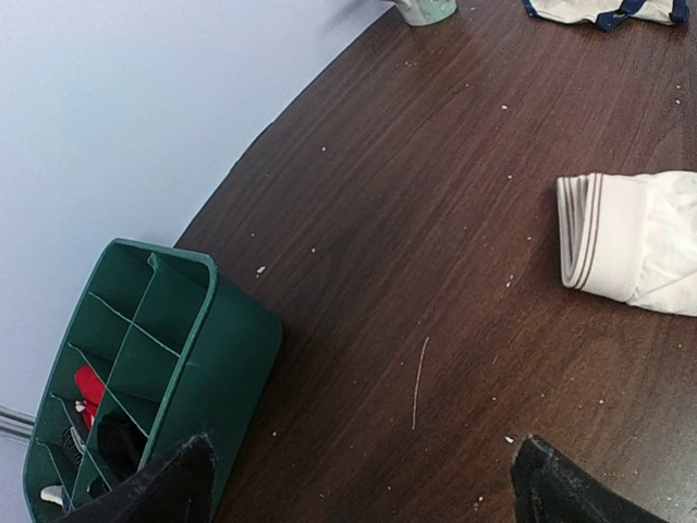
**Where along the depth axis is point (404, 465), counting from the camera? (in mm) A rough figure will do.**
184

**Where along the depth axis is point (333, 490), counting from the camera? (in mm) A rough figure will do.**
194

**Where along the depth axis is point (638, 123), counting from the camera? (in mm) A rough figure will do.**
203

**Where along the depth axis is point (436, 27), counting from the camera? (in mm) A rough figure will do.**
383

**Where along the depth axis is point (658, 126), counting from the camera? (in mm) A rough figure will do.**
194

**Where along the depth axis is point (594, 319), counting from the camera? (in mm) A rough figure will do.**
171

